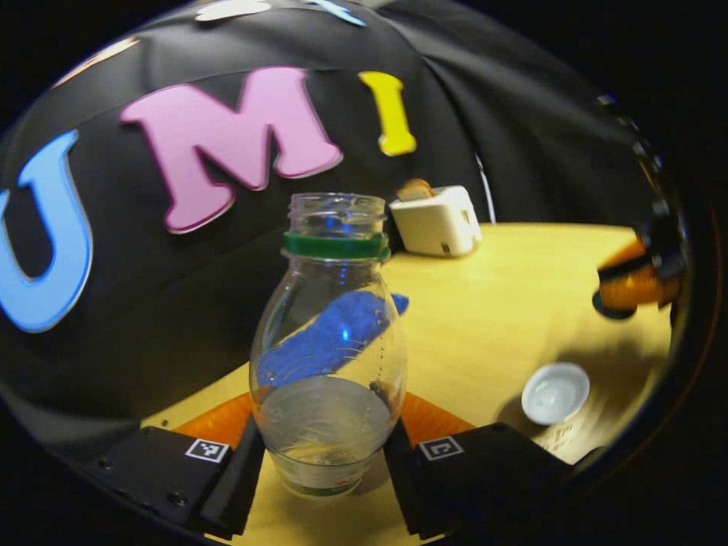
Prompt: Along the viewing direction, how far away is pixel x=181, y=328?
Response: about 12.8 inches

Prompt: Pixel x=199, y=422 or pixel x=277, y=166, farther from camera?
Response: pixel x=277, y=166

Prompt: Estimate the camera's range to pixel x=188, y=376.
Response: about 13.5 inches

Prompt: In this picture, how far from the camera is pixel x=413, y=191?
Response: about 22.6 inches

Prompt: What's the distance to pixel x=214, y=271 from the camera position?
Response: about 13.7 inches

